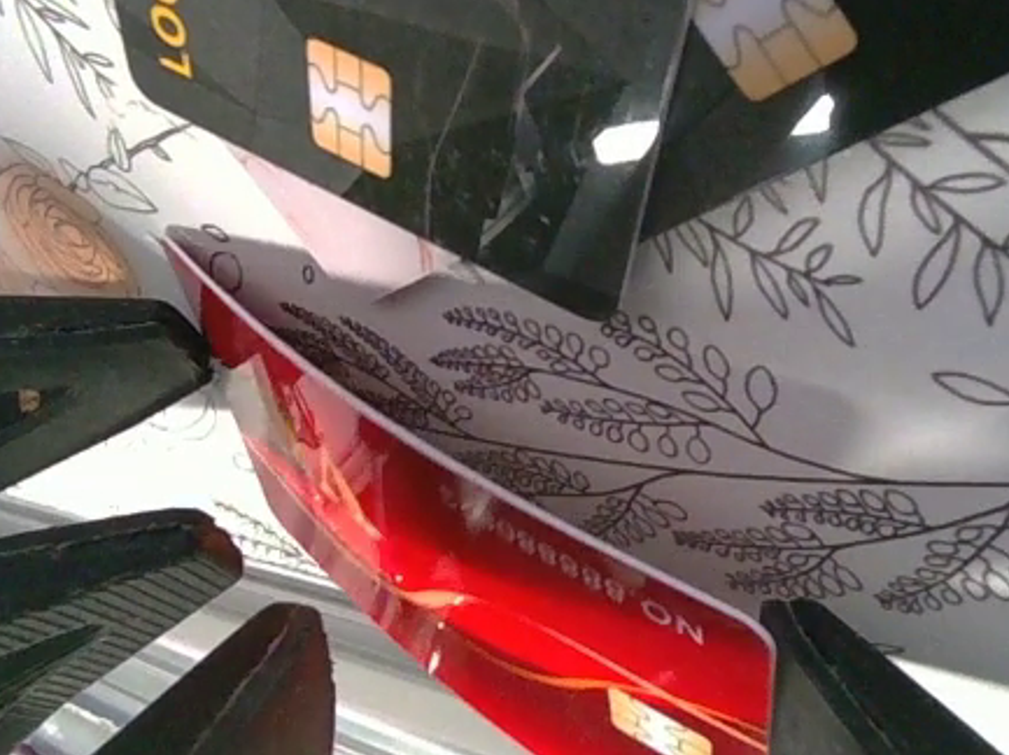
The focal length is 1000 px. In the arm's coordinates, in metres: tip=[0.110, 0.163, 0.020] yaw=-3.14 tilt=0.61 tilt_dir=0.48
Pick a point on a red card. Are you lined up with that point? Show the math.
Red card: at (621, 672)
Where the gripper would land if lowered vertically: (613, 566)
Error right in the picture ≈ 0.003 m
Error up in the picture ≈ -0.013 m
Picture right, in the arm's axes = (cos(yaw), sin(yaw)) = (cos(-3.14), sin(-3.14)) = (-1.000, -0.002)
Picture up, in the arm's axes = (-sin(yaw), cos(yaw)) = (0.002, -1.000)
Move = error right × picture right + error up × picture up = 0.003 × (-1.000, -0.002) + (-0.013) × (0.002, -1.000) = (-0.003, 0.013) m
New position = tip + move = (0.110, 0.163) + (-0.003, 0.013) = (0.107, 0.176) m
Length of the move = √((-0.003)² + 0.013²) = 0.013 m
Lined up (within 0.02 m)? 0.013 < 0.02, so yes
